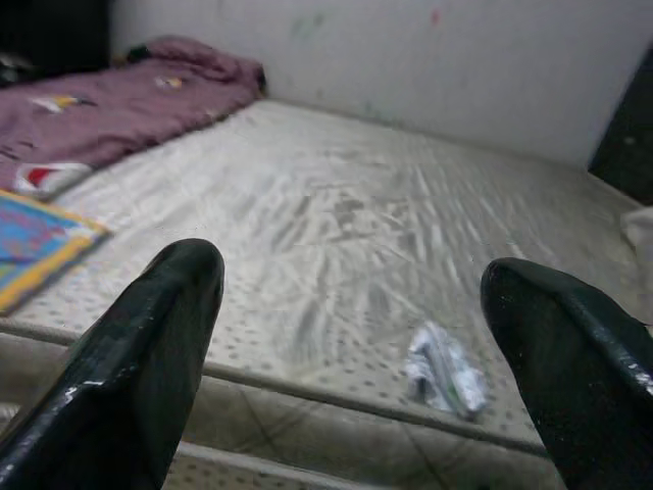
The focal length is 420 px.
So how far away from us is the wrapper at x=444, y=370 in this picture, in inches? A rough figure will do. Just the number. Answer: 15
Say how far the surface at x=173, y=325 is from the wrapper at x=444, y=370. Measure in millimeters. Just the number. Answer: 349
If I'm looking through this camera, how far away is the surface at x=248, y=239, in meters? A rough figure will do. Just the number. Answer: 0.57
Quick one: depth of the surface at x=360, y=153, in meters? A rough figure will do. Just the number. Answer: 1.07
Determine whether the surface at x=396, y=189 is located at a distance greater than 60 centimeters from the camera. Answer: yes
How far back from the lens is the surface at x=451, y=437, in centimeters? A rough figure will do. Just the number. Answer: 35
